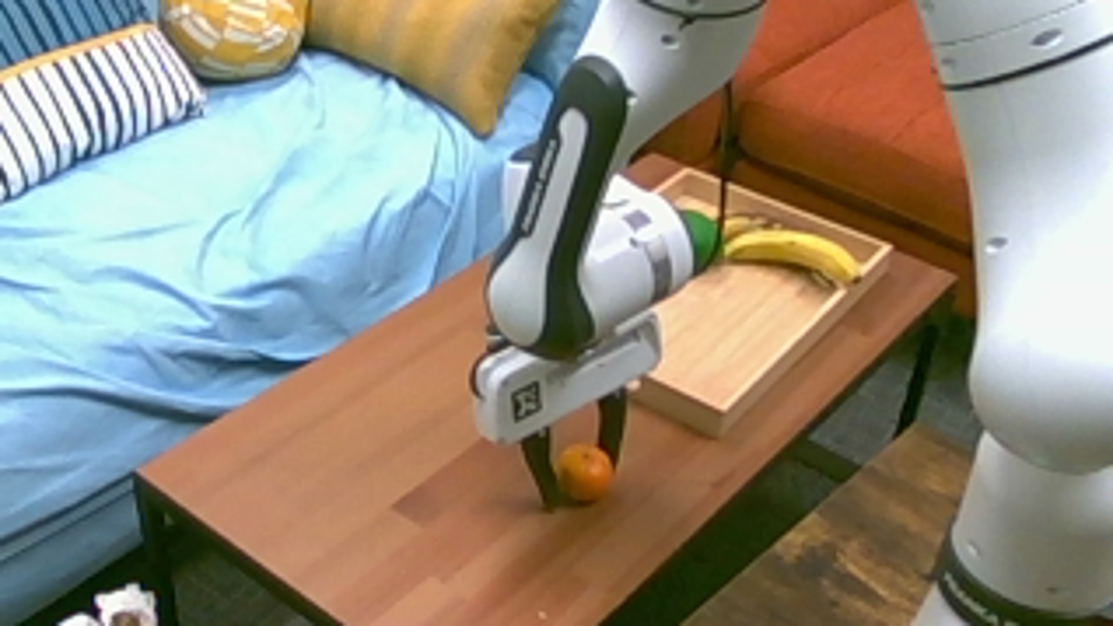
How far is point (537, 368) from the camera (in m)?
1.220
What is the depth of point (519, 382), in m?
1.214
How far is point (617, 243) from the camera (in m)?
1.081
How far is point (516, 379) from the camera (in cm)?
121.0
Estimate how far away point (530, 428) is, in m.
1.237
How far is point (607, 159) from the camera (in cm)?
98.0
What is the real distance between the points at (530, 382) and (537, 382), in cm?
0.8
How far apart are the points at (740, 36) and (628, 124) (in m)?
0.096
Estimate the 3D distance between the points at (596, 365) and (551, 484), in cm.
12.0
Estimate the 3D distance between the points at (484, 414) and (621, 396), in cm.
15.4
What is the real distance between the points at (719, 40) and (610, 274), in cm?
20.4
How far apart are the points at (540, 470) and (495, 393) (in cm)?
11.1
